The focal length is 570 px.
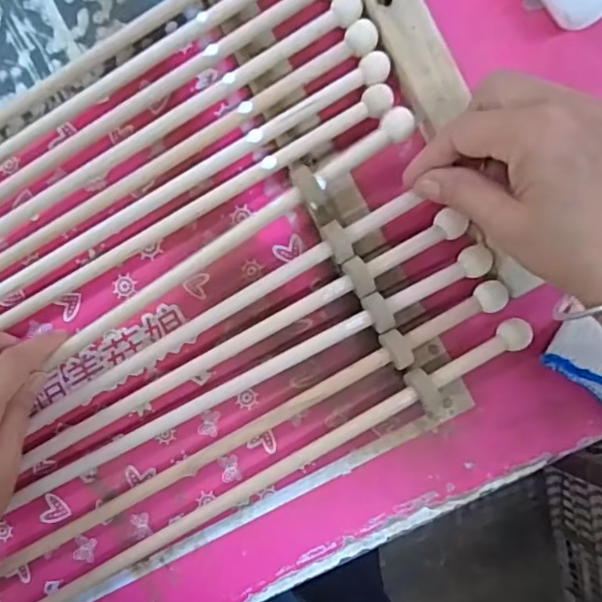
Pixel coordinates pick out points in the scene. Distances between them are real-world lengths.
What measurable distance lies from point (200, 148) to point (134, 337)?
13.1 cm

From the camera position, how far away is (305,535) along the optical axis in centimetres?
37.7

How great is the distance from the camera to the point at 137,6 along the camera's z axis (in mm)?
394

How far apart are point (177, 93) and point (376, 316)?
0.19 metres

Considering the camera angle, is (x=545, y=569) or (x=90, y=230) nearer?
(x=90, y=230)

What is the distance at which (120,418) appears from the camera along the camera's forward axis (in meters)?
0.37

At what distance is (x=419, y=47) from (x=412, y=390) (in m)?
0.20

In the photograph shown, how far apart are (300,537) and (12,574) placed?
0.686 feet

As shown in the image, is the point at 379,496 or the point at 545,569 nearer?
the point at 379,496

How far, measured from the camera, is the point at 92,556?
36.3 centimetres

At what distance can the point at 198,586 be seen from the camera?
14.50 inches

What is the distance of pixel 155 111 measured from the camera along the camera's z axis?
1.276ft

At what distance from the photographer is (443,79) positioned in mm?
389

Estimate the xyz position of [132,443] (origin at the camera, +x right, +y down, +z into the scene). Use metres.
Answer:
(-0.117, 0.099, 0.371)

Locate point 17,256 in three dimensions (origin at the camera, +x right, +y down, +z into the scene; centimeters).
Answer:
(-19.4, -3.0, 37.2)

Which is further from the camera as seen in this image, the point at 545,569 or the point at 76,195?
the point at 545,569

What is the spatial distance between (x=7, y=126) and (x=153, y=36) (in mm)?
113

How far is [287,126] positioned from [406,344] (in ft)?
0.51

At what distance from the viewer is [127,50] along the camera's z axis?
39.1 centimetres

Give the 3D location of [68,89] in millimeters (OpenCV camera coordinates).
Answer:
(-156, -137, 384)

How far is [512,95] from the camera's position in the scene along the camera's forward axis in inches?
13.37
